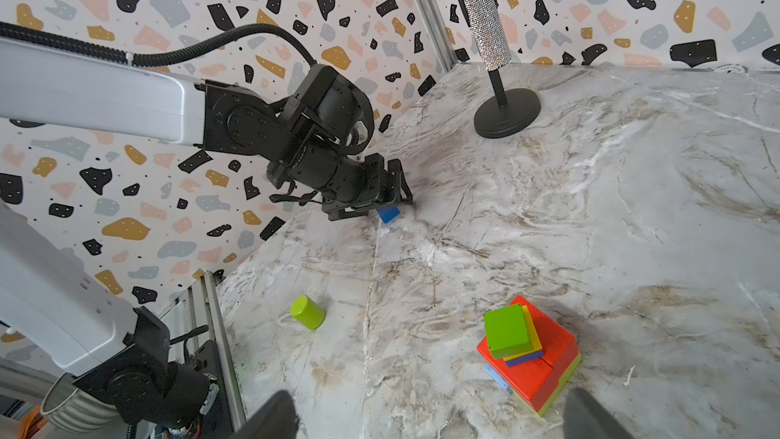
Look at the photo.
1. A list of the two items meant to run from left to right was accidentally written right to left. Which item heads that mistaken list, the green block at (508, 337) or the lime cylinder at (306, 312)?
the green block
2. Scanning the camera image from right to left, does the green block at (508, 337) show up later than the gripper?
no
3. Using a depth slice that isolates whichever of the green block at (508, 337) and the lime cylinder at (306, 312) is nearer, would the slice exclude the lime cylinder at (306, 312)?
yes
